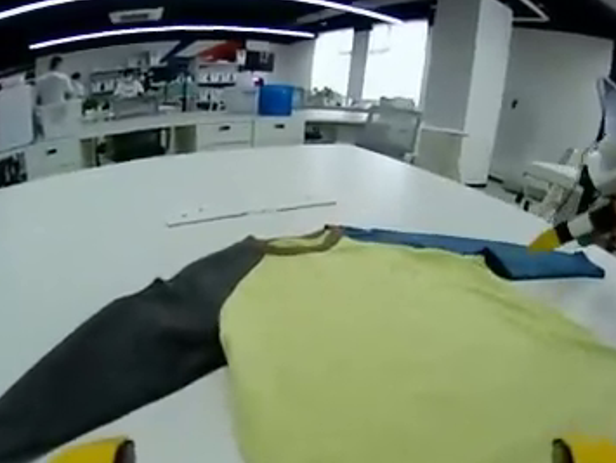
Please verify whether the lens is less than 0.3 feet from the point at (446, 404).
Nope

Could you check if the point at (408, 118) is closer to the camera than 6 feet?
Nope

What's the camera depth reading for the point at (358, 215)? A rough figure will do.
2 feet

What's the z-distance of the point at (316, 78) from the camera? A rough figure will do.
23 feet

Find the depth of the point at (313, 9). A rough figure will do.
20 feet

Let me know the depth of the point at (259, 37). A rough figure will do.
22 feet

